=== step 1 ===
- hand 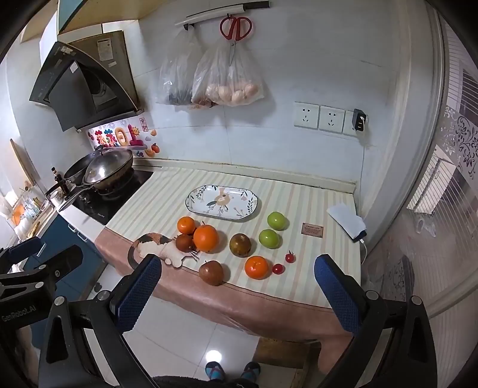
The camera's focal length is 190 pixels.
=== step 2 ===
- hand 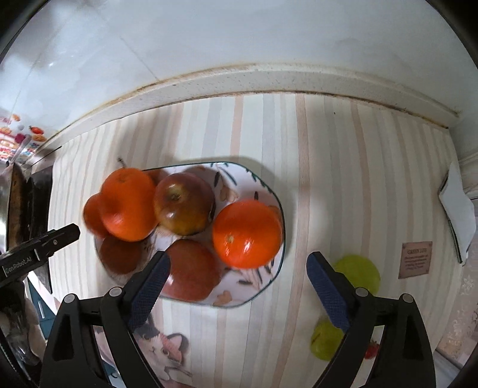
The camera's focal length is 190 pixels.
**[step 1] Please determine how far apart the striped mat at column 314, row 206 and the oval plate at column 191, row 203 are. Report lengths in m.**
approx. 0.471 m

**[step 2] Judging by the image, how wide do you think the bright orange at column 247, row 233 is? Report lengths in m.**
approx. 0.061 m

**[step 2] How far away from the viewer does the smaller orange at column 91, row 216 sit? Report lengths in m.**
approx. 0.184 m

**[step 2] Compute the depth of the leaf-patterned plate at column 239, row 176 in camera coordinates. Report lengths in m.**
approx. 0.197 m

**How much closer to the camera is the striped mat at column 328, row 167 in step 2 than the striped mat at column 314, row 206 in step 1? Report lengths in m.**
0.453 m

